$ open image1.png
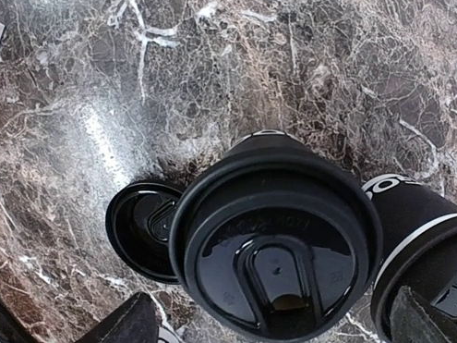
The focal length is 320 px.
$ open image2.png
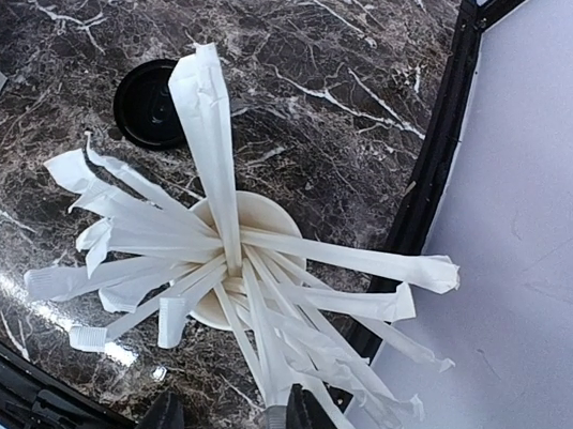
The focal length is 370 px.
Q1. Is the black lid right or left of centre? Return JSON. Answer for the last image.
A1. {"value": "left"}

